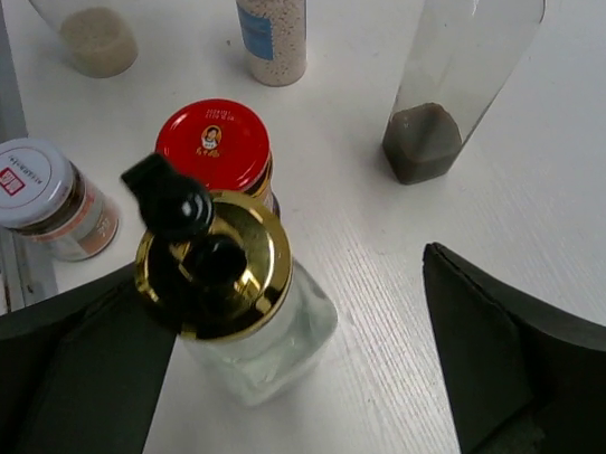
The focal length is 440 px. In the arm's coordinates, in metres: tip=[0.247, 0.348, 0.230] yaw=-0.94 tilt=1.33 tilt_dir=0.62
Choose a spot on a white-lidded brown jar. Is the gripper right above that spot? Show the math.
White-lidded brown jar: at (25, 188)
Going straight down, the gripper lands at: (302, 341)
Gap right in the image ≈ -0.183 m
Gap up in the image ≈ 0.078 m
Image right, in the arm's axes = (cos(yaw), sin(yaw)) = (cos(-0.94), sin(-0.94)) = (0.590, -0.808)
Image up, in the arm's axes = (-sin(yaw), cos(yaw)) = (0.808, 0.590)
Move = gap right * image right + gap up * image up = -0.183 * (0.590, -0.808) + 0.078 * (0.808, 0.590) = (-0.045, 0.194) m
Goal = tip + move = (0.247, 0.348) + (-0.045, 0.194) = (0.202, 0.542) m
Distance to move = sqrt((-0.045)^2 + 0.194^2) = 0.199 m
Lined up (within 0.02 m)? 0.199 >= 0.02, so no
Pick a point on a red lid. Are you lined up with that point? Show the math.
Red lid: at (214, 141)
Going straight down, the gripper lands at: (302, 341)
Gap right in the image ≈ -0.055 m
Gap up in the image ≈ 0.091 m
Image right, in the arm's axes = (cos(yaw), sin(yaw)) = (cos(-0.94), sin(-0.94)) = (0.590, -0.808)
Image up, in the arm's axes = (-sin(yaw), cos(yaw)) = (0.808, 0.590)
Move = gap right * image right + gap up * image up = -0.055 * (0.590, -0.808) + 0.091 * (0.808, 0.590) = (0.041, 0.098) m
Goal = tip + move = (0.247, 0.348) + (0.041, 0.098) = (0.288, 0.446) m
Distance to move = sqrt(0.041^2 + 0.098^2) = 0.106 m
Lined up (within 0.02 m)? 0.106 >= 0.02, so no
